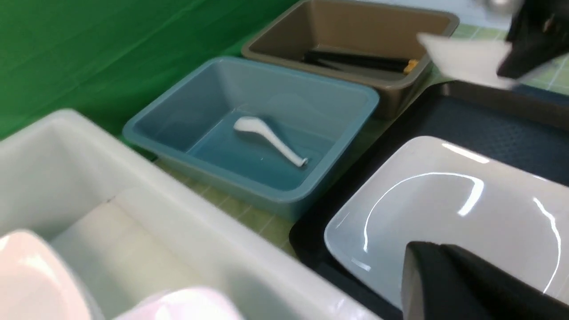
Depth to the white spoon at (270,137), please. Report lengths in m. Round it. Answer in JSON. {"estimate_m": 0.61}
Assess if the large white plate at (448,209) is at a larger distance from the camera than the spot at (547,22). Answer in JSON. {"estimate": true}
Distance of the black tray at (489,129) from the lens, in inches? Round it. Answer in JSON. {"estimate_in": 23}
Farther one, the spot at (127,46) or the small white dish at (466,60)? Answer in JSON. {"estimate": "spot at (127,46)"}
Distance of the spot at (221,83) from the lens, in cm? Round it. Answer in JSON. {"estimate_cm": 67}
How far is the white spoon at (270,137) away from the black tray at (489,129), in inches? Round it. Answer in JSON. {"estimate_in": 12}
